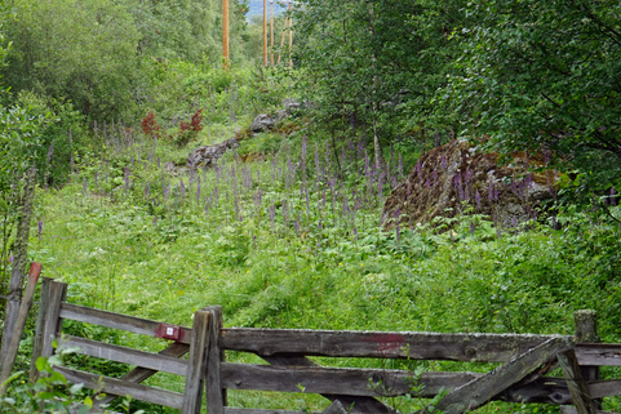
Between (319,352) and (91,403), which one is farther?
(319,352)

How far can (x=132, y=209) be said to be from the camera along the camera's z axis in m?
17.9

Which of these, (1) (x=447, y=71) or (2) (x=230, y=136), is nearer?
(1) (x=447, y=71)

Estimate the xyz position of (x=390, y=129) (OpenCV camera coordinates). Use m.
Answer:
(2.02, -1.97, 20.69)

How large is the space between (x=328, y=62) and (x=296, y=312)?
10.5m

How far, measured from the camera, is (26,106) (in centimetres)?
1043

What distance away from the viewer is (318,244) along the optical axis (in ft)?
42.6

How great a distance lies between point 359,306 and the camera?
10039 millimetres

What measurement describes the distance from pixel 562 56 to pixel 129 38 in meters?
24.0

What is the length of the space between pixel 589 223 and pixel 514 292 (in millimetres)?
1372

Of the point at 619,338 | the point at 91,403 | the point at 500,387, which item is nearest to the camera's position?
the point at 91,403

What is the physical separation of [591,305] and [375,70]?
11.2m

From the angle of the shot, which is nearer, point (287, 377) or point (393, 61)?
point (287, 377)

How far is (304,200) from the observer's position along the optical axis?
52.9 ft

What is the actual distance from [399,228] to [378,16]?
7432 mm

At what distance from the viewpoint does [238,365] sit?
21.2ft

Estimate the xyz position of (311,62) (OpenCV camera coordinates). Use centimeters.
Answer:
(3, -356, 2001)

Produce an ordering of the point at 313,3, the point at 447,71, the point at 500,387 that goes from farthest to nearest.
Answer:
the point at 313,3 → the point at 447,71 → the point at 500,387

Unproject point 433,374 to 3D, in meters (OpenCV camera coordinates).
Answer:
(0.88, 1.19, 5.95)

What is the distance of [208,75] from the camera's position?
36513mm

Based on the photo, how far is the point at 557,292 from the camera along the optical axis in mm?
9187

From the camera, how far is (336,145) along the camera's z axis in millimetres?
21255

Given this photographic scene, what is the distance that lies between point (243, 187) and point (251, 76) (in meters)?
17.1
